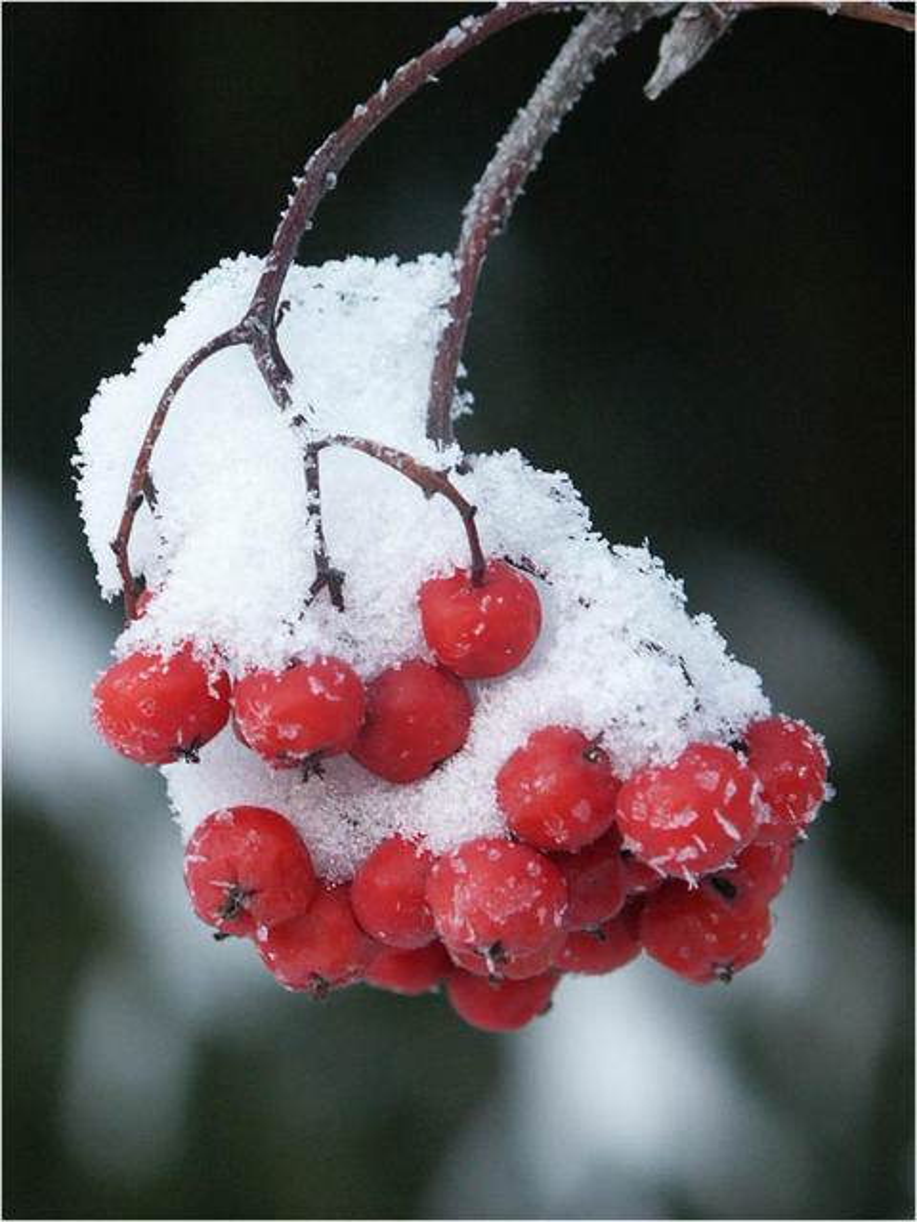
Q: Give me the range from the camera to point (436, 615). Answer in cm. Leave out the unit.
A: 11.6
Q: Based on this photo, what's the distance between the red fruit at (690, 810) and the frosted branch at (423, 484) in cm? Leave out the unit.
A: 2.6
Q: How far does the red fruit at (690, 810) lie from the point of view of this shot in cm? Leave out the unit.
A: 11.4
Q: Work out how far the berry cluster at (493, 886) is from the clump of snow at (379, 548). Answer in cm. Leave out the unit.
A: 2.4
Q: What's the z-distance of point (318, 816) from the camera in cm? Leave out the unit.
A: 12.5
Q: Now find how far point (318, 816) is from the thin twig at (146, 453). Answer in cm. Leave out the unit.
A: 2.7
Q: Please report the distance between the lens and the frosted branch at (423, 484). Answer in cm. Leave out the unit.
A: 11.4
